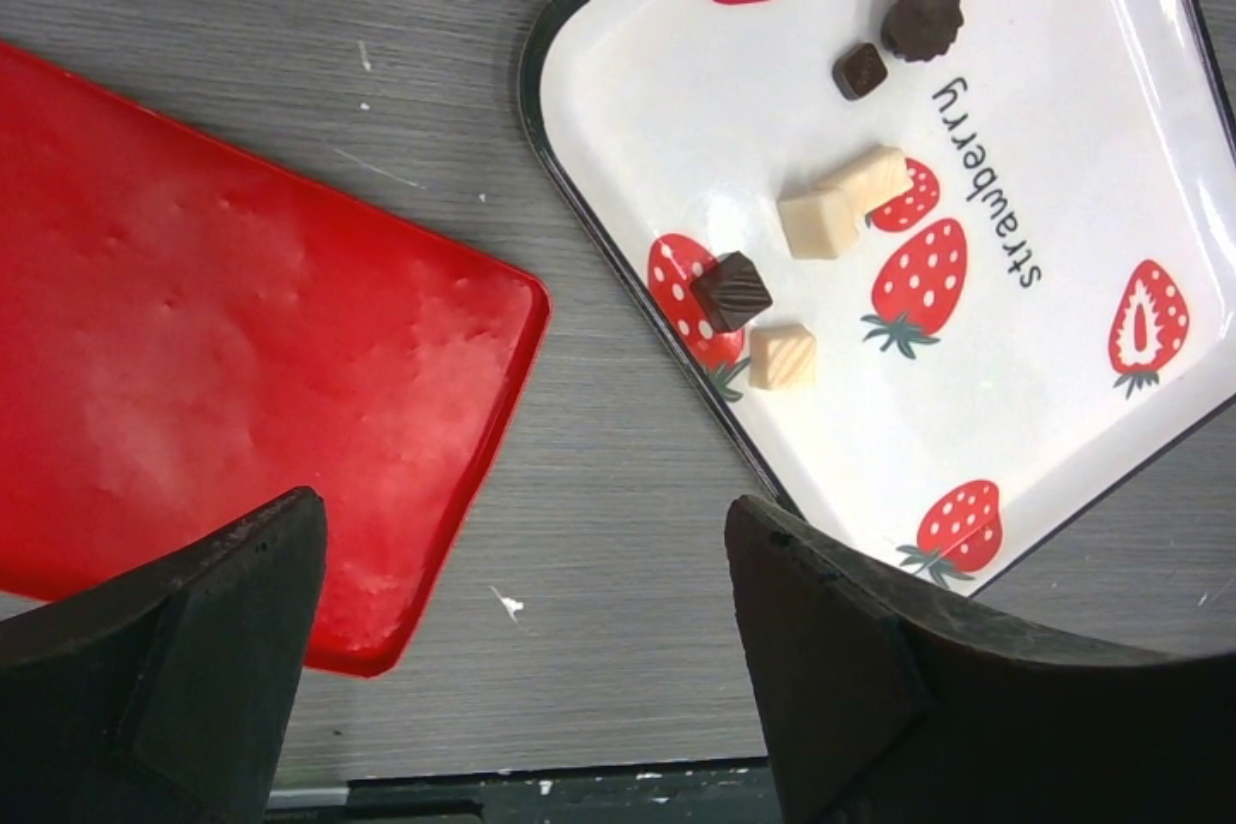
If the robot shifts sideways to the camera's right, does it go toward or away from the strawberry tray at <1058, 270>?
Toward

Does the red lid appear somewhere other than right of the photo's centre?
Yes

To slip past the red lid without contact, should the gripper travel along the left or right part of the frame?
Right

